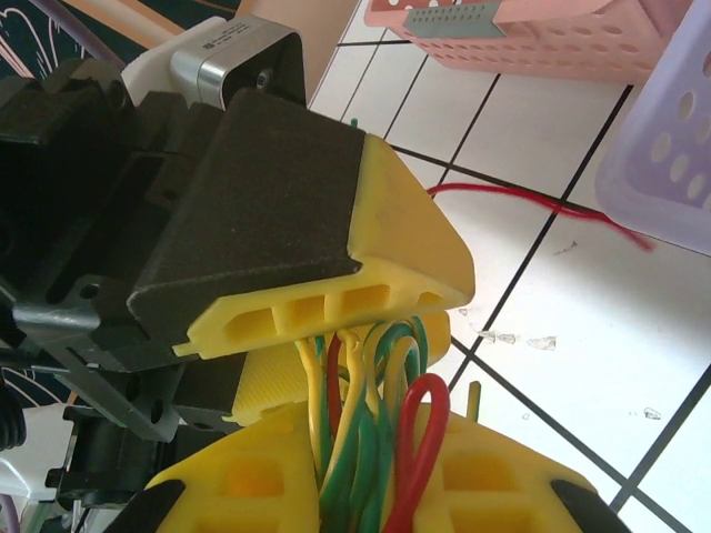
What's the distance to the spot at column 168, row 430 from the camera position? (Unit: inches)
Looks like 4.7 inches.
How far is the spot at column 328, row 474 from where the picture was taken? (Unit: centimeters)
About 6.6 centimeters.
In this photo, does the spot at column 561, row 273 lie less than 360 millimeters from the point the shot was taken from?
yes
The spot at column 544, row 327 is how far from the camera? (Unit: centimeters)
Around 22.7 centimeters.
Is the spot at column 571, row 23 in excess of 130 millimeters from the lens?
yes
